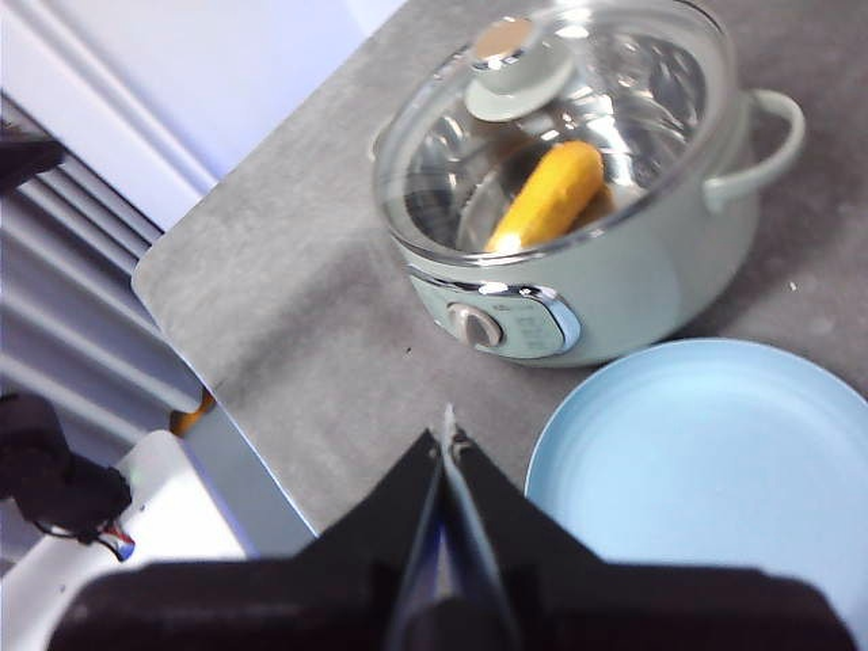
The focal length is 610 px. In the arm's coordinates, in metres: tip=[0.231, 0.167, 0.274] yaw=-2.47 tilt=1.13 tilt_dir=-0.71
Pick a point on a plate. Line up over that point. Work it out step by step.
Plate: at (700, 450)
Where the gripper would land: below the picture
Error right in the picture ≈ 0.065 m
Error up in the picture ≈ 0.114 m
Picture right, in the arm's axes = (cos(yaw), sin(yaw)) = (cos(-2.47), sin(-2.47)) = (-0.783, -0.622)
Picture up, in the arm's axes = (-sin(yaw), cos(yaw)) = (0.622, -0.783)
Move = error right · picture right + error up · picture up = 0.065 · (-0.783, -0.622) + 0.114 · (0.622, -0.783) = (0.020, -0.130) m
New position = tip + move = (0.231, 0.167) + (0.020, -0.130) = (0.251, 0.037) m
Length of the move = √(0.020² + (-0.130)²) = 0.132 m
Already lined up (within 0.02 m)? 0.132 ≥ 0.02, so no
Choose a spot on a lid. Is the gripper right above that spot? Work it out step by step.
Lid: at (628, 80)
Where the gripper would land: below the picture
Error right in the picture ≈ 0.086 m
Error up in the picture ≈ 0.361 m
Picture right, in the arm's axes = (cos(yaw), sin(yaw)) = (cos(-2.47), sin(-2.47)) = (-0.783, -0.622)
Picture up, in the arm's axes = (-sin(yaw), cos(yaw)) = (0.622, -0.783)
Move = error right · picture right + error up · picture up = 0.086 · (-0.783, -0.622) + 0.361 · (0.622, -0.783) = (0.157, -0.336) m
New position = tip + move = (0.231, 0.167) + (0.157, -0.336) = (0.388, -0.169) m
Length of the move = √(0.157² + (-0.336)²) = 0.371 m
Lined up (within 0.02 m)? 0.371 ≥ 0.02, so no
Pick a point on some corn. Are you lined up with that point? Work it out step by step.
Corn: at (564, 182)
Where the gripper would land: below the picture
Error right in the picture ≈ 0.026 m
Error up in the picture ≈ 0.293 m
Picture right, in the arm's axes = (cos(yaw), sin(yaw)) = (cos(-2.47), sin(-2.47)) = (-0.783, -0.622)
Picture up, in the arm's axes = (-sin(yaw), cos(yaw)) = (0.622, -0.783)
Move = error right · picture right + error up · picture up = 0.026 · (-0.783, -0.622) + 0.293 · (0.622, -0.783) = (0.162, -0.246) m
New position = tip + move = (0.231, 0.167) + (0.162, -0.246) = (0.393, -0.079) m
Length of the move = √(0.162² + (-0.246)²) = 0.295 m
Lined up (within 0.02 m)? 0.295 ≥ 0.02, so no
